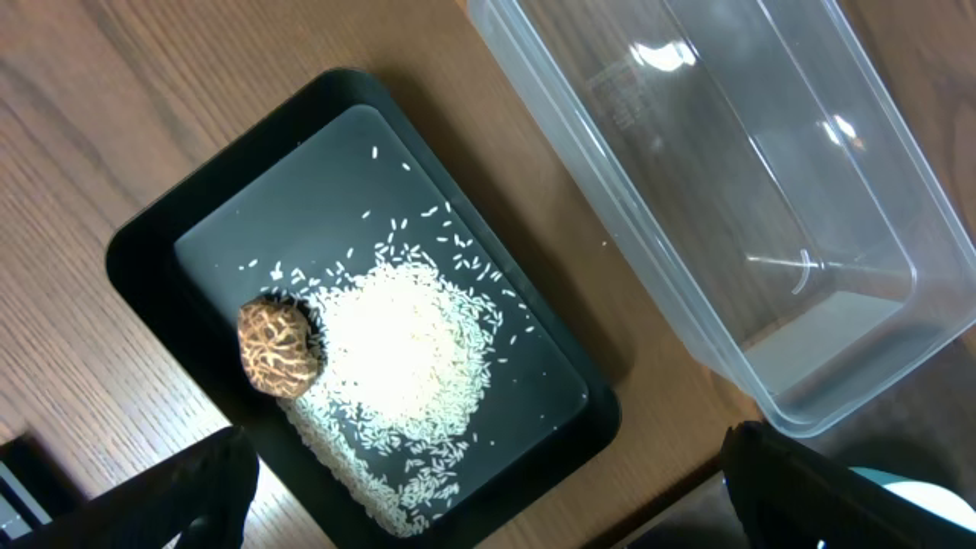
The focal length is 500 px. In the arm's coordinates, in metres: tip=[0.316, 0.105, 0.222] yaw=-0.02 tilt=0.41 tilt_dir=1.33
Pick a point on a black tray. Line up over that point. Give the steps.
Black tray: pixel (215, 226)
Going straight down, the gripper lands at: (457, 307)
Error right in the image: about -0.153 m
Error up in the image: about 0.052 m
Image right, in the arm's axes = (cos(yaw), sin(yaw)) = (cos(-0.02), sin(-0.02)) = (1.000, -0.020)
Image up, in the arm's axes = (-sin(yaw), cos(yaw)) = (0.020, 1.000)
Move = error right * image right + error up * image up = -0.153 * (1.000, -0.020) + 0.052 * (0.020, 1.000) = (-0.152, 0.055) m
New position = tip + move = (0.316, 0.105) + (-0.152, 0.055) = (0.164, 0.160) m
Length of the move = sqrt((-0.152)^2 + 0.055^2) = 0.162 m
Lined up to begin with (within 0.02 m)? 0.162 >= 0.02, so no
